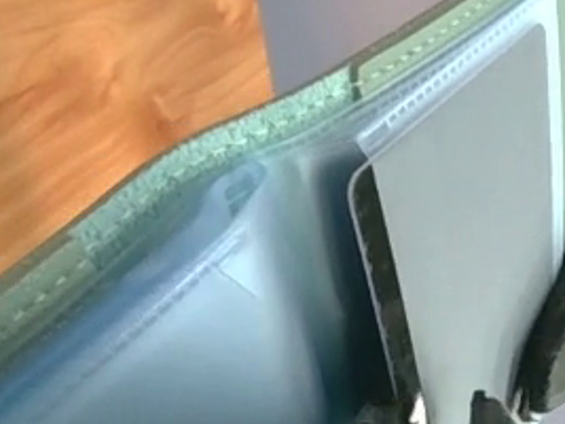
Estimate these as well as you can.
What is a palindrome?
A palindrome is a word or phrase that reads the same forwards and backwards.
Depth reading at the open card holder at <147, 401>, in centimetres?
Relative to the camera, the open card holder at <147, 401> sits at a depth of 9.7 cm.
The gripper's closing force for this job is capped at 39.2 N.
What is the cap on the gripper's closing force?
39.2 N
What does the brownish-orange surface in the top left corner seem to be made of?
It looks like wood, with a swirling grain.
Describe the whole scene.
An open holder with a stitched green edge and clear plastic sleeves fills most of the view. A plain grey card-like piece with rounded corners is on the right, with dark gripper parts near it at the bottom. A wood-grain surface shows in the top left.
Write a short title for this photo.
Close-up of an open holder
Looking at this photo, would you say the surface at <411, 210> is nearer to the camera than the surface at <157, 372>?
Nope.
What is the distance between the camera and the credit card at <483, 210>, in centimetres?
Measured from the camera, the credit card at <483, 210> is 15.1 cm away.
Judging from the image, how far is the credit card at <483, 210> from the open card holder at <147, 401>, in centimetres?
The credit card at <483, 210> and the open card holder at <147, 401> sit about 7.4 cm from each other.
